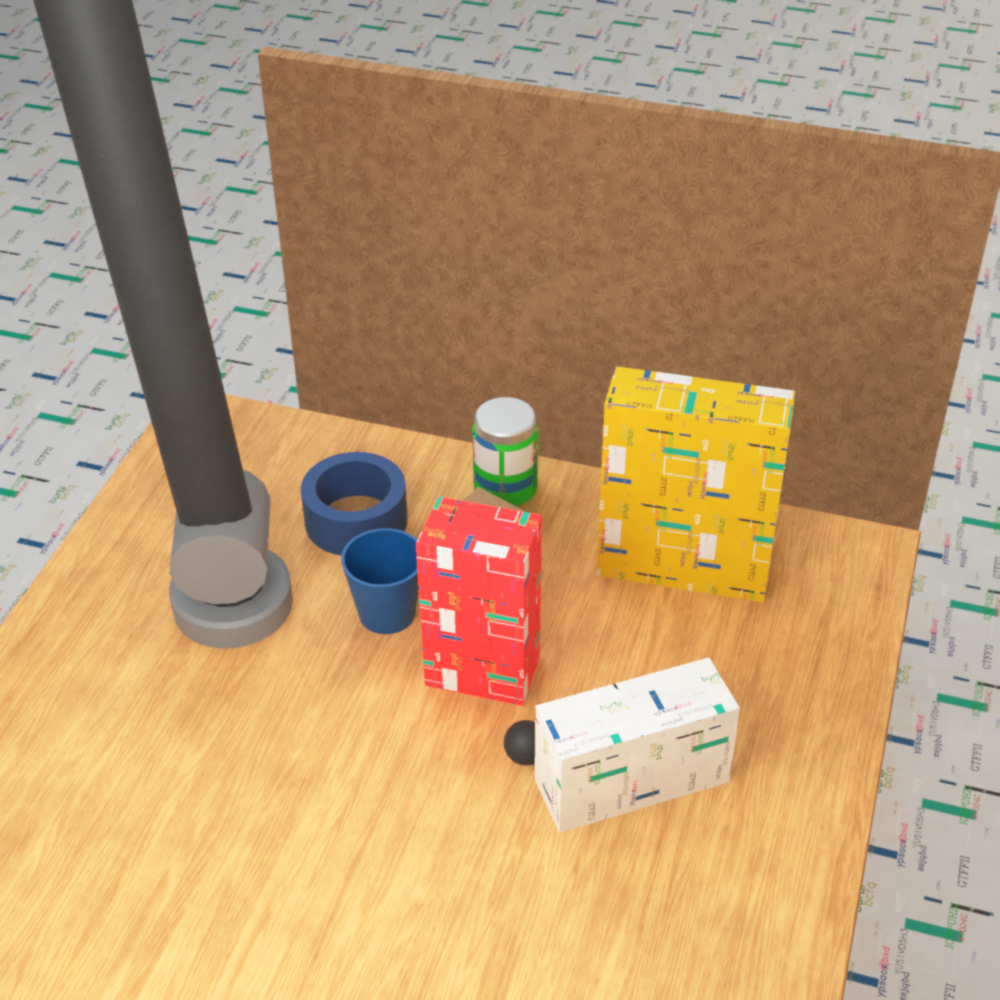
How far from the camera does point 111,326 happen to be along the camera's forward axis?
9.874 ft

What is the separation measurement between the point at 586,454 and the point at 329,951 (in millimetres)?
978

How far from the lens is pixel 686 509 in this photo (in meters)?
1.484

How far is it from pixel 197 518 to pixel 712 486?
0.467 m

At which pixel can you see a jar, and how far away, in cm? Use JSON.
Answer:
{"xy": [506, 450], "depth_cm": 158.6}

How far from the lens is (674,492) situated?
1.473 meters

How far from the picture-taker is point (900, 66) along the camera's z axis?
3757 mm

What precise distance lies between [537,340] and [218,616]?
683mm

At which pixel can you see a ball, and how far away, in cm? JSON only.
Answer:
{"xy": [521, 742], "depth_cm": 137.1}

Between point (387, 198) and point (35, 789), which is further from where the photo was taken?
point (387, 198)

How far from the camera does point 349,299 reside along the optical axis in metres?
2.057

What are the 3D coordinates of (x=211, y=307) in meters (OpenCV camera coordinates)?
(-0.554, -0.370, 3.053)

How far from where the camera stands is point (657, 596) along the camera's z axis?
154.9 cm

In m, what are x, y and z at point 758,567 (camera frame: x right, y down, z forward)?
(0.246, 0.064, 1.511)

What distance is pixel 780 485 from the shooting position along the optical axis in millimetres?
1438

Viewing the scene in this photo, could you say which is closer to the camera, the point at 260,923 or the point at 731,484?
the point at 260,923

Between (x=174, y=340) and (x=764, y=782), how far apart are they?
627mm

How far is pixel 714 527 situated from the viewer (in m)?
1.491

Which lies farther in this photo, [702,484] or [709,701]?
[702,484]
